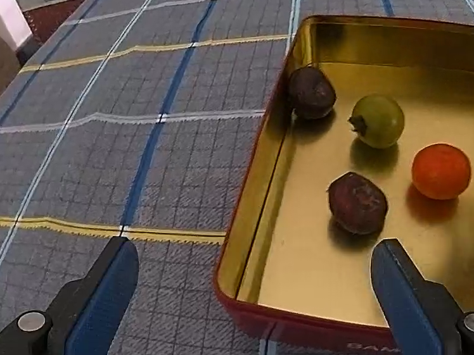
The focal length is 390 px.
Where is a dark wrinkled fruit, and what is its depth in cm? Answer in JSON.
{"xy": [312, 92], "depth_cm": 27.3}
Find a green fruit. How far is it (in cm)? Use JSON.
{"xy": [376, 121], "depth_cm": 24.1}
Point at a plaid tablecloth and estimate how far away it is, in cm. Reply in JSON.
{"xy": [137, 104], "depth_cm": 34.1}
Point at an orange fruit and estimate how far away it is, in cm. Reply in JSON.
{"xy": [440, 171], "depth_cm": 20.6}
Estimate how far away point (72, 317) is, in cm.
7.3
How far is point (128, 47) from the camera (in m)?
0.418
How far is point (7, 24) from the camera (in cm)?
152.3
